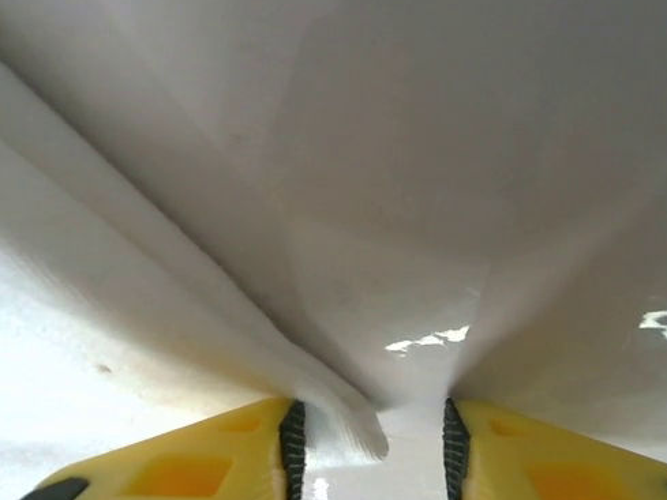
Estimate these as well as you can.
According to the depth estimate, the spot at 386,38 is 2.1 inches from the camera.
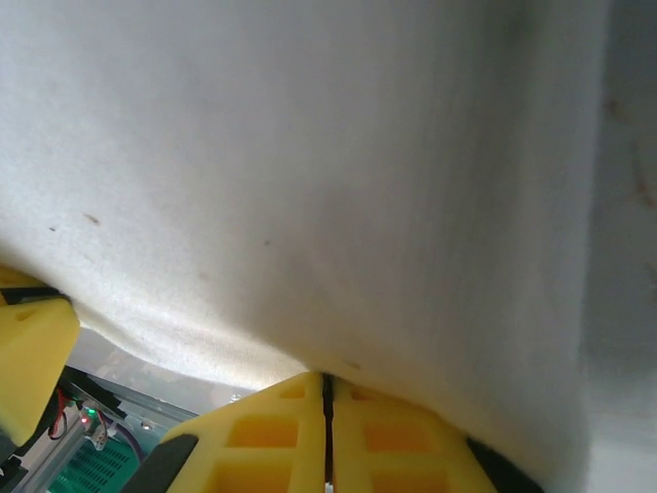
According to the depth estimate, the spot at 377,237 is 2.5 inches from the camera.
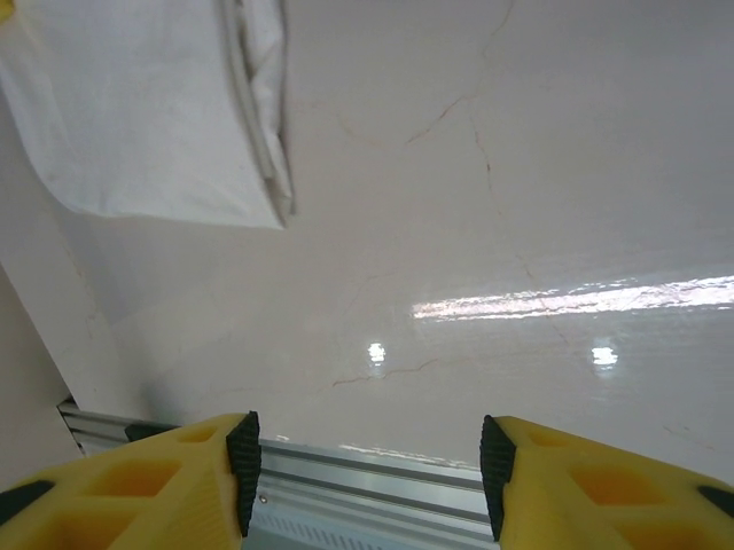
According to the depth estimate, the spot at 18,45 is 14.2 inches from the camera.
